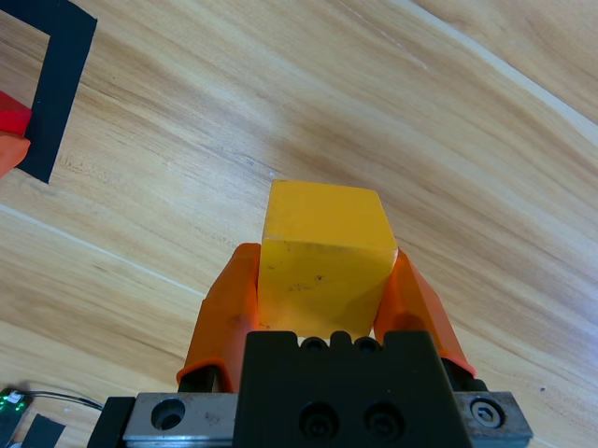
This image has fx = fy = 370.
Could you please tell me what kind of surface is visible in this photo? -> A light wood-grain surface.
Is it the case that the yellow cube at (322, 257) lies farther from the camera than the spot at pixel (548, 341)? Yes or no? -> no
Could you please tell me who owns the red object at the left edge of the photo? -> I'm sorry, but I can't tell from the photo who owns the red object.
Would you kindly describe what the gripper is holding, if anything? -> The gripper is holding a yellow block between its orange fingertips.
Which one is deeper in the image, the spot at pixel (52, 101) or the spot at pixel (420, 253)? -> the spot at pixel (420, 253)
